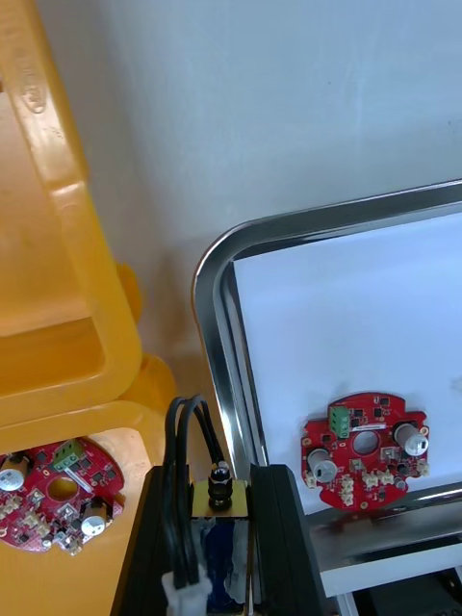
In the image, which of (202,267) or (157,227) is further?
(157,227)

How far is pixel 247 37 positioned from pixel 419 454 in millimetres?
267

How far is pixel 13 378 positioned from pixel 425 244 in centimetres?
23.5

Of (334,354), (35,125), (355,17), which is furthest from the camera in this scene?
(334,354)

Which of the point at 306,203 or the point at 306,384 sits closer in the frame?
the point at 306,203

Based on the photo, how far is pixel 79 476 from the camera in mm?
254

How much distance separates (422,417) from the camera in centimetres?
26.1

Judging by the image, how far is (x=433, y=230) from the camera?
0.729 ft

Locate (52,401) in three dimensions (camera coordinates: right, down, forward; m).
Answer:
(-0.075, 0.046, 0.166)

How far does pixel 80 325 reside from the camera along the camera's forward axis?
0.21 meters

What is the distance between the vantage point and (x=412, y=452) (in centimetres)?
24.6

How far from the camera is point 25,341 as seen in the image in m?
0.21

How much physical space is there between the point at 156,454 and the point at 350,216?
149 mm

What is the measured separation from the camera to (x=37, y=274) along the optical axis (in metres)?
0.21

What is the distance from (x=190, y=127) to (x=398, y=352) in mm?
189

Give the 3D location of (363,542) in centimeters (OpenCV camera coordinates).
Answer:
(10.3, 17.7, 27.1)

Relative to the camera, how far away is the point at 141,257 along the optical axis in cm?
21.7
